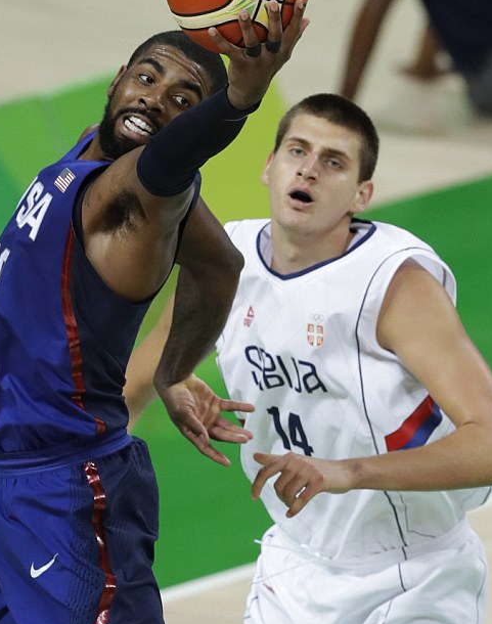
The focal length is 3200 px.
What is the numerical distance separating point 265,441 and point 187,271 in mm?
637

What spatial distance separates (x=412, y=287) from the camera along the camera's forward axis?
23.4 feet

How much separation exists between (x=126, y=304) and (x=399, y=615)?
4.58ft

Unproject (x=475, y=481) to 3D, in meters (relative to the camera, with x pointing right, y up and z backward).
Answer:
(0.47, -0.35, -6.62)

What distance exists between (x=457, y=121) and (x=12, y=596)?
14755 mm

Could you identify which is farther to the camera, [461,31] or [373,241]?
[461,31]

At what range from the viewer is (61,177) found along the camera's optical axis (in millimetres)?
6363

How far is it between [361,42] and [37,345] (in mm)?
13168

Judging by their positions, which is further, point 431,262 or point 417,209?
point 417,209

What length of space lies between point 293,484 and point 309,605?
1312 mm

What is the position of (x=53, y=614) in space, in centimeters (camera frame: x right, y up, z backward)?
(-38, -60, -632)

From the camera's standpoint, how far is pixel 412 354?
6.98m

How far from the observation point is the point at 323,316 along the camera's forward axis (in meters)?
7.38

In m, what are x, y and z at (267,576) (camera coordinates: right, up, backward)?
(0.05, -0.65, -7.88)

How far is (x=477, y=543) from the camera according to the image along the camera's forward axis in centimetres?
765

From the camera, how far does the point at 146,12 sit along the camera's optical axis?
82.0 feet

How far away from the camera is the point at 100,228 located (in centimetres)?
618

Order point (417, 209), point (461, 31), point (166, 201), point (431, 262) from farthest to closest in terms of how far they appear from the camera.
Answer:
point (461, 31)
point (417, 209)
point (431, 262)
point (166, 201)

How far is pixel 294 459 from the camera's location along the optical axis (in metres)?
6.38

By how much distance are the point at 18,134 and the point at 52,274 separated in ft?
25.3

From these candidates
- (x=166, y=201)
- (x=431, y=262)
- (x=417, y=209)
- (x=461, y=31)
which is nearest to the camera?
(x=166, y=201)

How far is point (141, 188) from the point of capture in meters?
5.93
